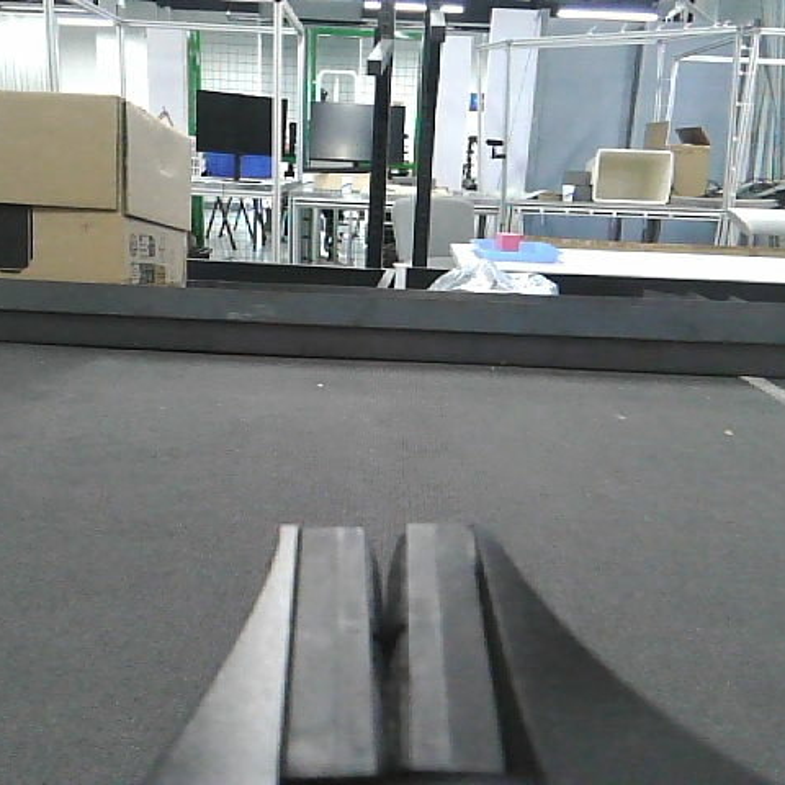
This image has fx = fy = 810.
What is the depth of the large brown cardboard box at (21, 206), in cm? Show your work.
Physical size: about 20.4 cm
Endpoints: (18, 274), (27, 93)
Size in pixels = sqrt((27 - 18)^2 + (274 - 93)^2) = 181 px
Distance = focal length * physical size / size in pixels = 810 * 20.4 / 181 = 91.3 cm
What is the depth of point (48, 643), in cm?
39.6
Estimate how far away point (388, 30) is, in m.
1.739
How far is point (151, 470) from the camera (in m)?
0.605
